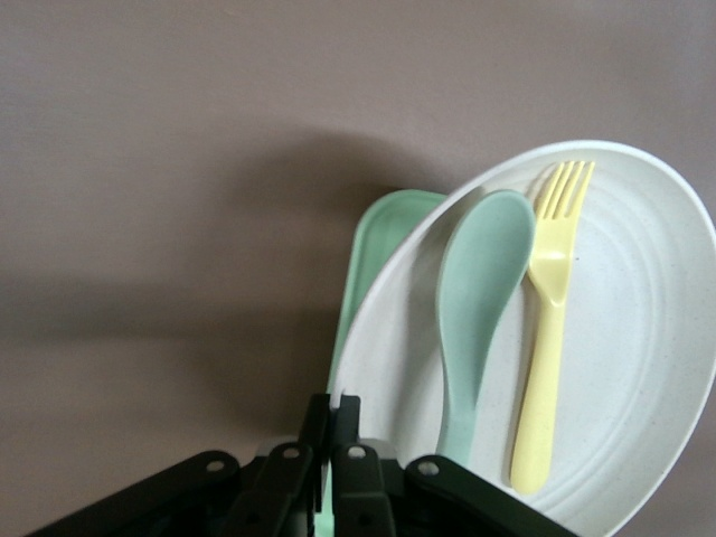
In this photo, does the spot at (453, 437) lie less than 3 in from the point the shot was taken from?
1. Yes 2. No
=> 2
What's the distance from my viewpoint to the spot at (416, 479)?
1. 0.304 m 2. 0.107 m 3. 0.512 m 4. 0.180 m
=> 2
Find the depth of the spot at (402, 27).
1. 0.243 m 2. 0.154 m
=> 1
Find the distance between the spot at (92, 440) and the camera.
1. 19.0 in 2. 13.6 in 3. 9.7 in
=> 3
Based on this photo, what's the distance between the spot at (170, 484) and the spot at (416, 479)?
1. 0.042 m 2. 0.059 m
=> 2
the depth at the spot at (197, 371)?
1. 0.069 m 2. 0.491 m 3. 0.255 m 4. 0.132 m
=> 3
